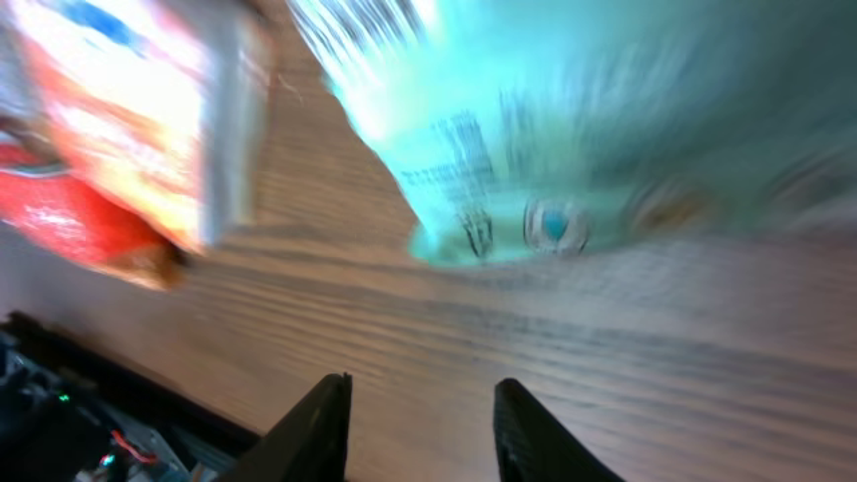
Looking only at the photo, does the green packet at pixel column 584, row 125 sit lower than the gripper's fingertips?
no

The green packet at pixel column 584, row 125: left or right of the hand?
right

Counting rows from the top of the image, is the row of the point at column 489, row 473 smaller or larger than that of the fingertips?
larger

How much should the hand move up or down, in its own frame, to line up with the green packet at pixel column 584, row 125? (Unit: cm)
up 5.6

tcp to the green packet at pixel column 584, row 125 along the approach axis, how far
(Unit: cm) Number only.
1.7

